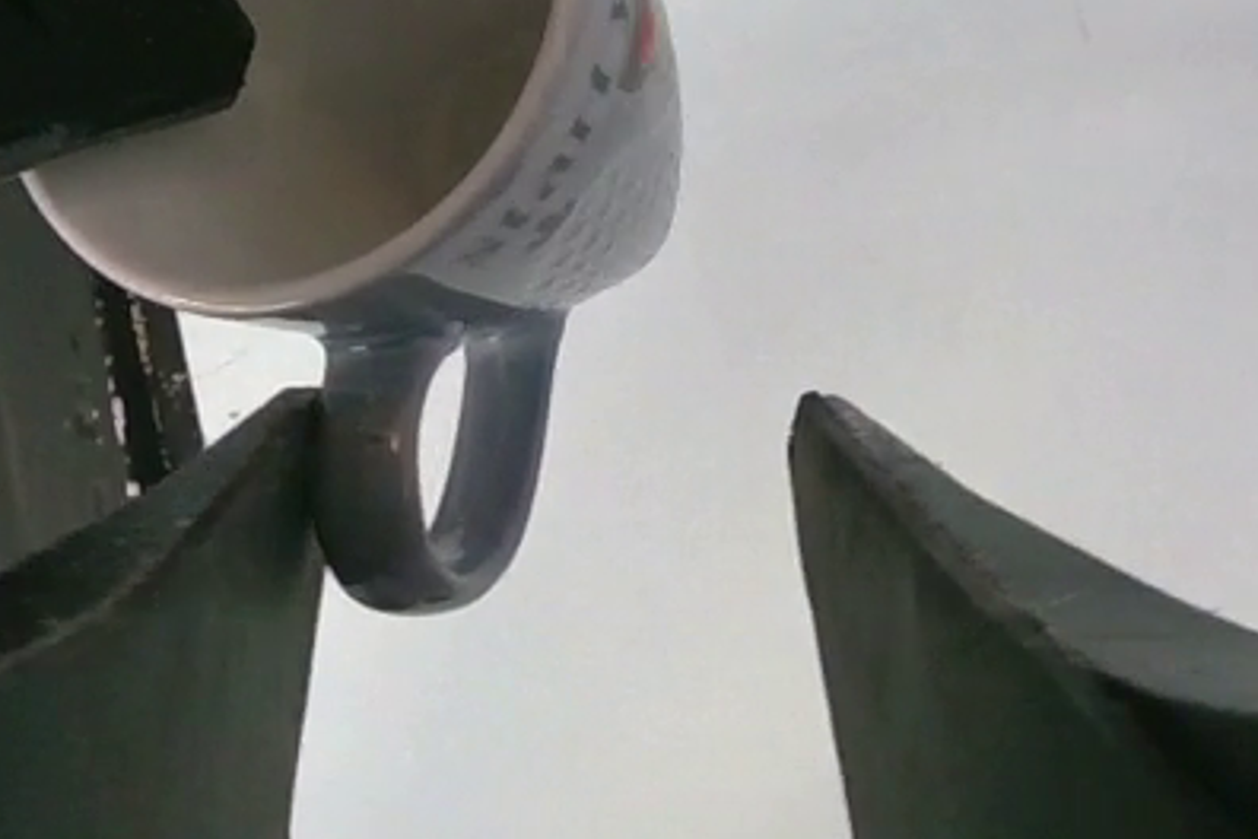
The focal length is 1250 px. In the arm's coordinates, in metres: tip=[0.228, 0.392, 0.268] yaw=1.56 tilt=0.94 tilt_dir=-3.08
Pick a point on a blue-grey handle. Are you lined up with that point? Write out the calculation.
Blue-grey handle: pixel (398, 560)
Going straight down, the gripper lands at: (662, 364)
Error right in the image ≈ -0.018 m
Error up in the image ≈ -0.014 m
Image right, in the arm's axes = (cos(yaw), sin(yaw)) = (cos(1.56), sin(1.56)) = (0.011, 1.000)
Image up, in the arm's axes = (-sin(yaw), cos(yaw)) = (-1.000, 0.011)
Move = error right · image right + error up · image up = -0.018 · (0.011, 1.000) + (-0.014) · (-1.000, 0.011) = (0.014, -0.018) m
Target = tip + move = (0.228, 0.392) + (0.014, -0.018) = (0.242, 0.374) m
Distance to move = √(0.014² + (-0.018)²) = 0.023 m
Lined up (within 0.02 m)? 0.023 ≥ 0.02, so no
